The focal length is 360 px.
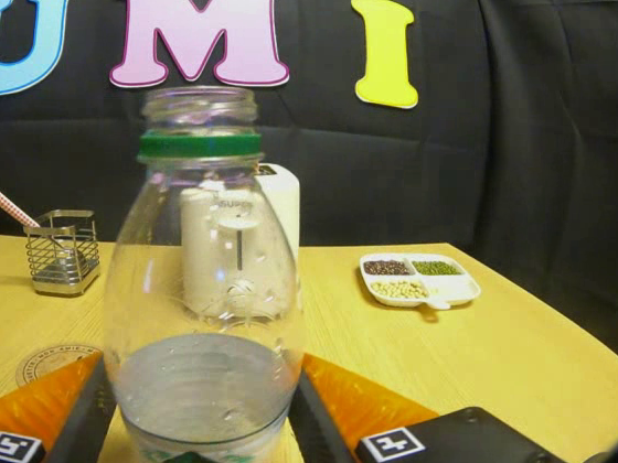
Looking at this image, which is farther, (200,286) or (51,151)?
(51,151)

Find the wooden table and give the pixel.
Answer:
(512,374)

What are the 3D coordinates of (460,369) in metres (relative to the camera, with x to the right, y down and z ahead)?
(0.156, 0.149, 0.304)

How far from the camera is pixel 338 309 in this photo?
427 mm

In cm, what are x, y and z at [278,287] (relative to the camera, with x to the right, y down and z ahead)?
(-0.8, 1.8, 10.4)

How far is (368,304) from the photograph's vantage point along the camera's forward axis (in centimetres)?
44.2

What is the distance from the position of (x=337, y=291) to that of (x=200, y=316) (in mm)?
395

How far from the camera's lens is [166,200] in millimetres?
89

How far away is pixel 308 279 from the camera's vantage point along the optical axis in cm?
51.0

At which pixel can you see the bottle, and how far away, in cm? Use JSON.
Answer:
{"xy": [204, 318], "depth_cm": 9.2}

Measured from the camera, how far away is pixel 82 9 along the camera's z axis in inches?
18.90

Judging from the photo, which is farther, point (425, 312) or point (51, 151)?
point (51, 151)

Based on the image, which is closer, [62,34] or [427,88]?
[62,34]

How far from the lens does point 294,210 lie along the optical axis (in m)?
0.358

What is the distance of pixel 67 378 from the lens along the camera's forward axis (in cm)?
9.7

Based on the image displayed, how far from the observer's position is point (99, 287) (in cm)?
39.7

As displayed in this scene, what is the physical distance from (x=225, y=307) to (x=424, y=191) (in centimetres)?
76.3

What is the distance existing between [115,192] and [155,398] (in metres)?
0.623

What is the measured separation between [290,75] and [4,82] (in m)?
0.592
